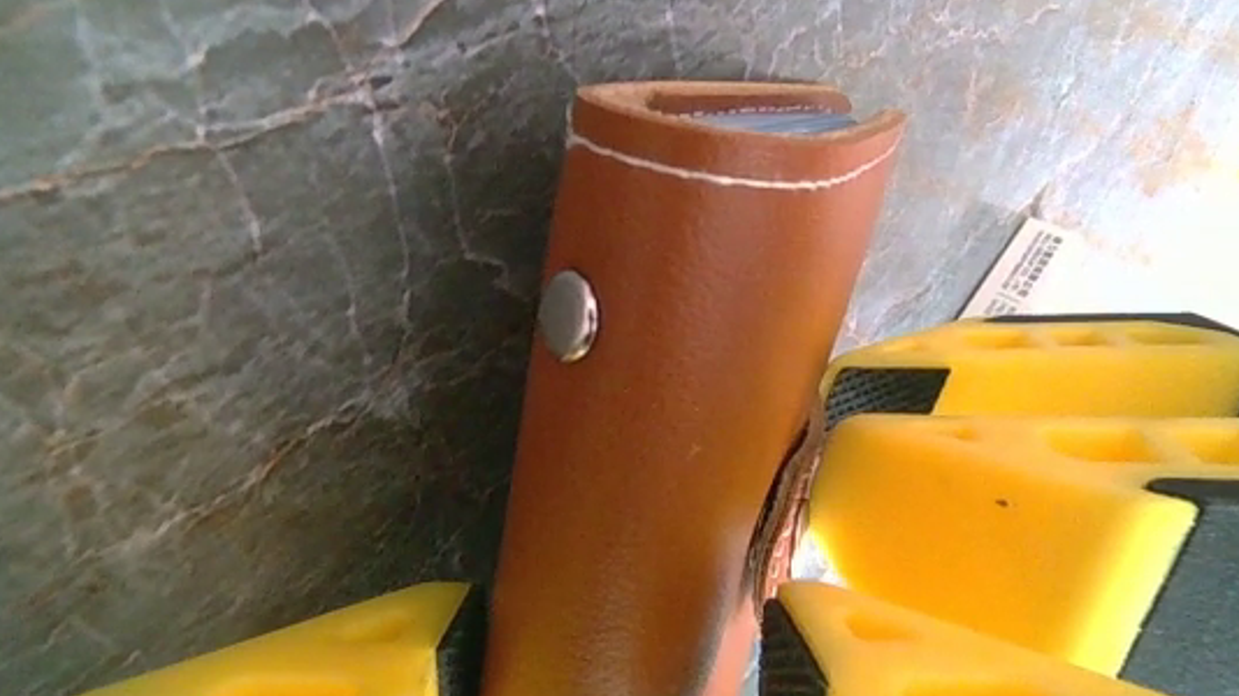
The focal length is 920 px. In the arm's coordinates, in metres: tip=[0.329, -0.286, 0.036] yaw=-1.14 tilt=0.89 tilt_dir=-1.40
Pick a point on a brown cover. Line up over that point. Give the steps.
Brown cover: at (713, 240)
Where the gripper would land: (624, 620)
Offset right in the image ≈ 0.007 m
Offset up in the image ≈ 0.046 m
Image right, in the arm's axes = (cos(yaw), sin(yaw)) = (cos(-1.14), sin(-1.14)) = (0.418, -0.909)
Image up, in the arm's axes = (-sin(yaw), cos(yaw)) = (0.909, 0.418)
Move = offset right × image right + offset up × image up = 0.007 × (0.418, -0.909) + 0.046 × (0.909, 0.418) = (0.045, 0.013) m
New position = tip + move = (0.329, -0.286) + (0.045, 0.013) = (0.374, -0.273) m
Distance to move = √(0.045² + 0.013²) = 0.047 m
Lined up to begin with (within 0.02 m)? 0.047 ≥ 0.02, so no
